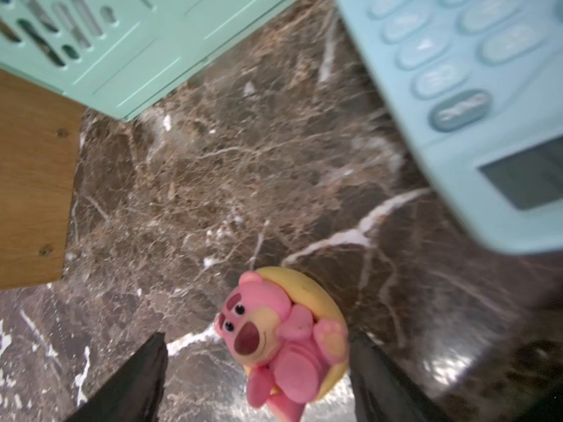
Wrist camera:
(1) My fingers vs the pink toy: how far apart, left to right?
Solution: It's 0.8 cm right.
(2) Distance of the pink toy from the lens?
Solution: 9.4 cm, roughly.
